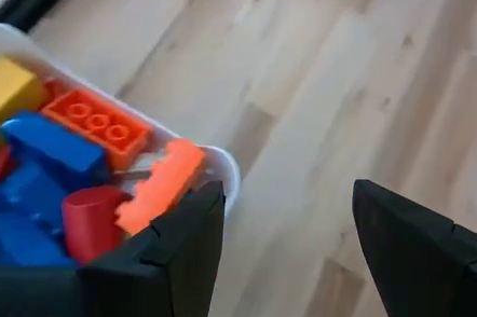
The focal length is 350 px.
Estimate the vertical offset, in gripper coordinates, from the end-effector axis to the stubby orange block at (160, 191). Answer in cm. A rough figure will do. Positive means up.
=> -5
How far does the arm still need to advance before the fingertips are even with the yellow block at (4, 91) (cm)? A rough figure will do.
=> 13
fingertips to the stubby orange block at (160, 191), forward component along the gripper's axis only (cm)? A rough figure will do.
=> 10
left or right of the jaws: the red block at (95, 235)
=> left
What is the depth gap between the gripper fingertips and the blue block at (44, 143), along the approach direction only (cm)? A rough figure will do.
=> 11
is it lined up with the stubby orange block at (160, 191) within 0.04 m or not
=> nope
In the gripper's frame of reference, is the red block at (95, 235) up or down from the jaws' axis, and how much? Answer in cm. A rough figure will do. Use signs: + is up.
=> -7
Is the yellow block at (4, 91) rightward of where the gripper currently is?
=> nope
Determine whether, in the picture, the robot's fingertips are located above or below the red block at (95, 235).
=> above
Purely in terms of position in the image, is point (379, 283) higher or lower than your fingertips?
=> lower
